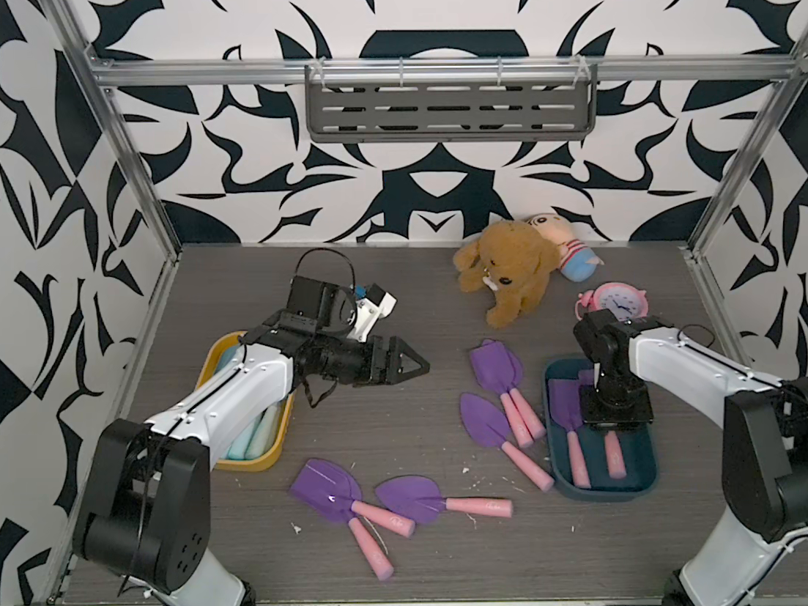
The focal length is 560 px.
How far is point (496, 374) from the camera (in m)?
1.021
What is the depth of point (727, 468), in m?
0.527
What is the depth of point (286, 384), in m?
0.629
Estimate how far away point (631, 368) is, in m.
0.693
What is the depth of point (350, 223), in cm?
123.1
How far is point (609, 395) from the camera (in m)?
0.786
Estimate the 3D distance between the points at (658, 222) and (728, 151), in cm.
19.8
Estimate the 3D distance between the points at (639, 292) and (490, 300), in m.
0.298
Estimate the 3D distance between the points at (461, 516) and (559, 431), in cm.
22.9
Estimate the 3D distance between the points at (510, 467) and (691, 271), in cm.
63.4
